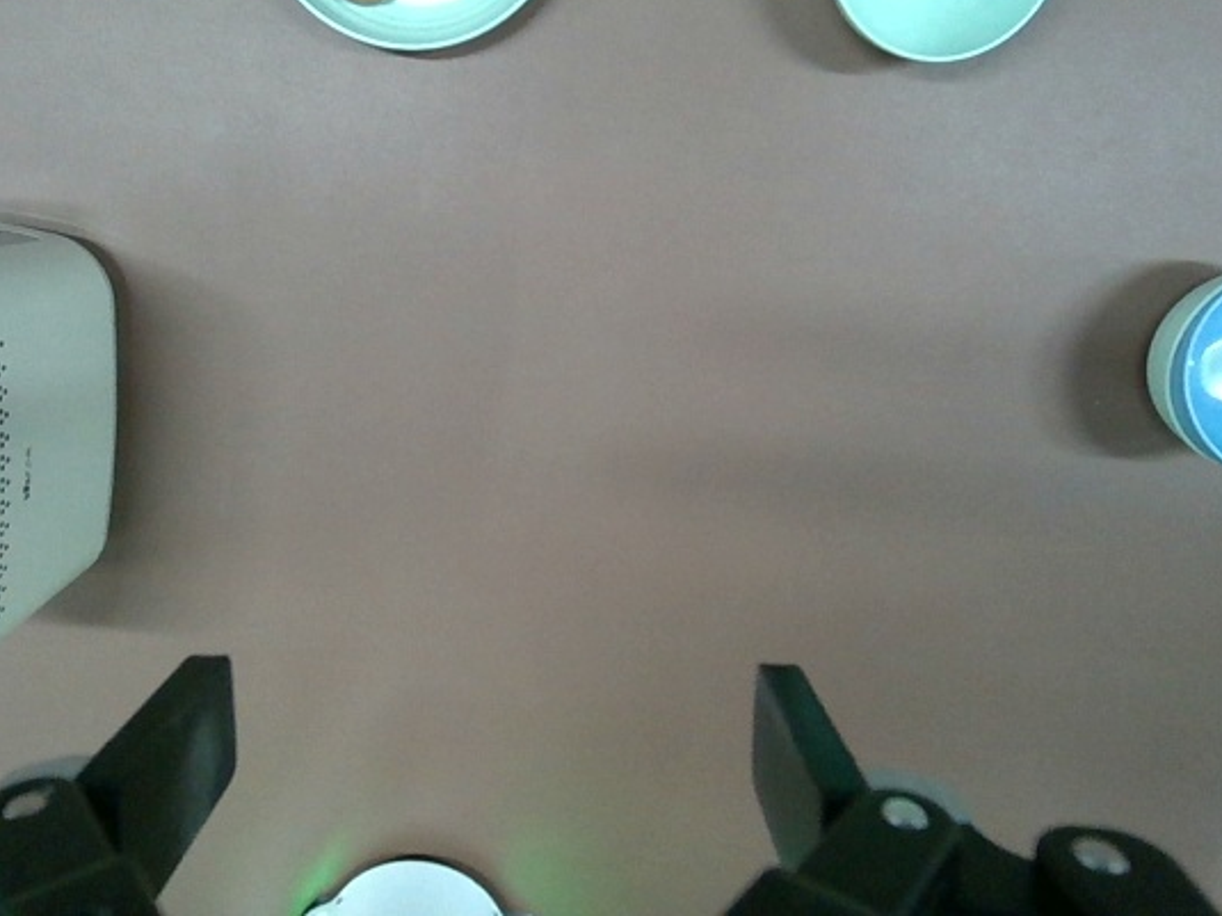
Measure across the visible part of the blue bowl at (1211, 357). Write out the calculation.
Real size ≈ 10.9 cm
Opposite edges: (1210, 282), (1210, 457)
Size in pixels = 457 - 282 = 175 px
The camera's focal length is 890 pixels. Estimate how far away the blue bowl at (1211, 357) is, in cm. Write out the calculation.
Distance = focal length × real size / size in pixels = 890 × 10.9 / 175 = 55.4 cm
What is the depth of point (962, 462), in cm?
62.1
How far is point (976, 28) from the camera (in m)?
0.530
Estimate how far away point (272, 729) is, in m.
0.682
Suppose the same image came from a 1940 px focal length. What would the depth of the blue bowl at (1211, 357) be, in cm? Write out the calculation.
Distance = focal length × real size / size in pixels = 1940 × 10.9 / 175 = 120.8 cm
